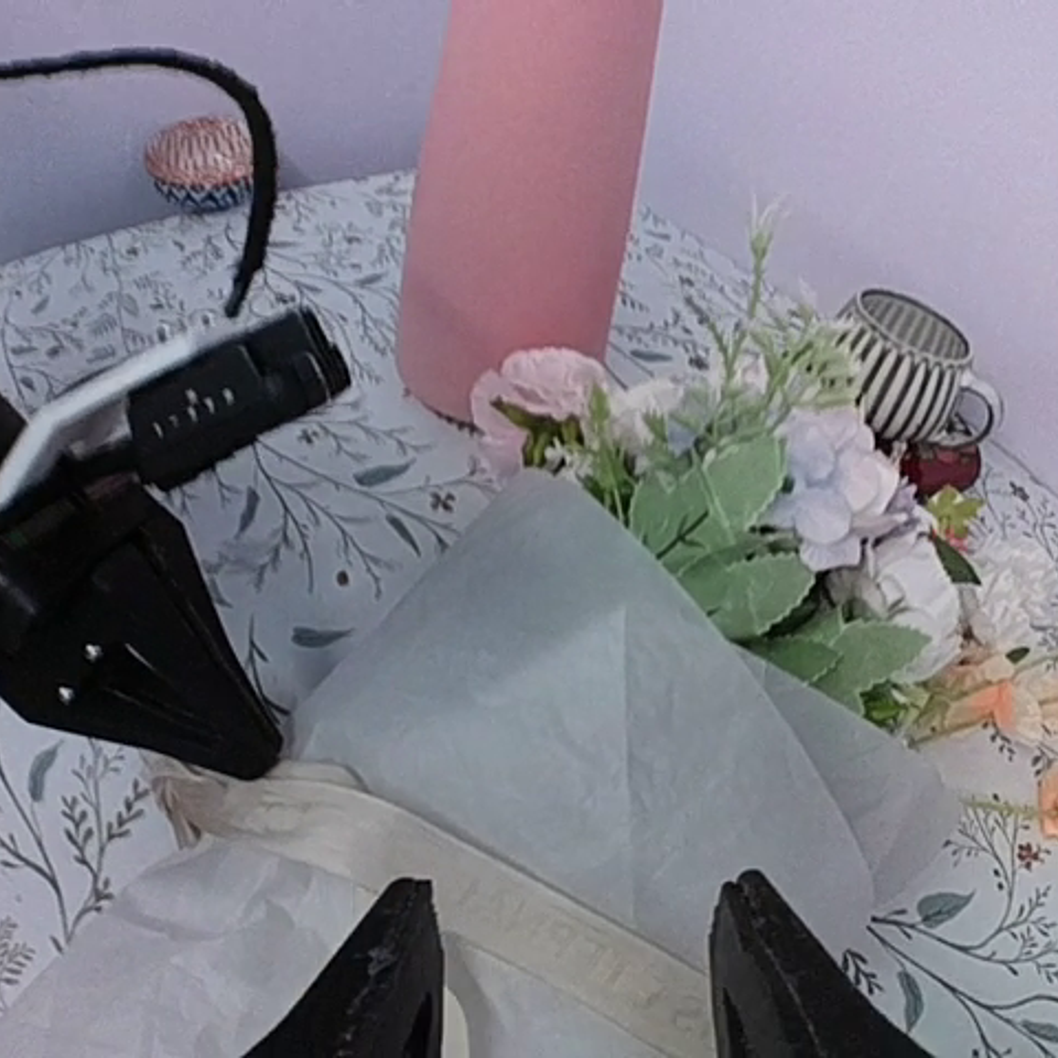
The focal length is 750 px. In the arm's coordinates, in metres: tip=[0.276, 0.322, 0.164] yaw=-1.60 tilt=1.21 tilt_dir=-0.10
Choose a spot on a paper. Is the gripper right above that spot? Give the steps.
Paper: at (545, 699)
Going straight down, the gripper lands at: (507, 1004)
Error right in the picture ≈ 0.007 m
Error up in the picture ≈ 0.080 m
Picture right, in the arm's axes = (cos(yaw), sin(yaw)) = (cos(-1.60), sin(-1.60)) = (-0.029, -1.000)
Picture up, in the arm's axes = (-sin(yaw), cos(yaw)) = (1.000, -0.029)
Move = error right · picture right + error up · picture up = 0.007 · (-0.029, -1.000) + 0.080 · (1.000, -0.029) = (0.080, -0.009) m
New position = tip + move = (0.276, 0.322) + (0.080, -0.009) = (0.356, 0.313) m
Length of the move = √(0.080² + (-0.009)²) = 0.081 m
Lined up (within 0.02 m)? 0.081 ≥ 0.02, so no
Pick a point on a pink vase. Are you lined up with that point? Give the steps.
Pink vase: at (530, 155)
Going straight down, the gripper lands at: (507, 1004)
Error right in the picture ≈ -0.013 m (measured in the arm's xy plane; from this camera angle, the point appears right of the landing spot)
Error up in the picture ≈ 0.300 m
Picture right, in the arm's axes = (cos(yaw), sin(yaw)) = (cos(-1.60), sin(-1.60)) = (-0.029, -1.000)
Picture up, in the arm's axes = (-sin(yaw), cos(yaw)) = (1.000, -0.029)
Move = error right · picture right + error up · picture up = -0.013 · (-0.029, -1.000) + 0.300 · (1.000, -0.029) = (0.300, 0.004) m
New position = tip + move = (0.276, 0.322) + (0.300, 0.004) = (0.576, 0.326) m
Length of the move = √(0.300² + 0.004²) = 0.300 m
Lined up (within 0.02 m)? 0.300 ≥ 0.02, so no
